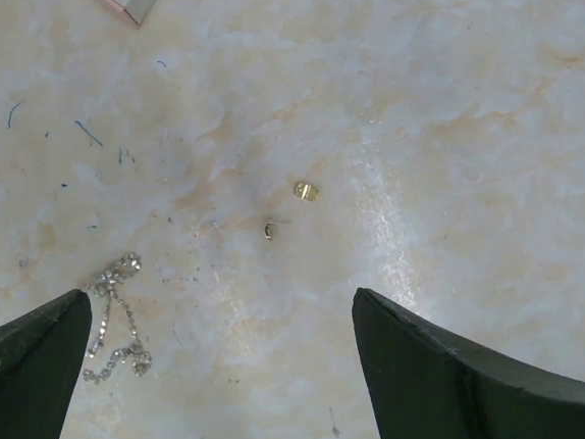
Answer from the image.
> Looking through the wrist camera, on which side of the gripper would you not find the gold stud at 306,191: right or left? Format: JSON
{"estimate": "left"}
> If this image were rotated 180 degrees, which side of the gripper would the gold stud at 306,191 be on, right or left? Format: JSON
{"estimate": "left"}
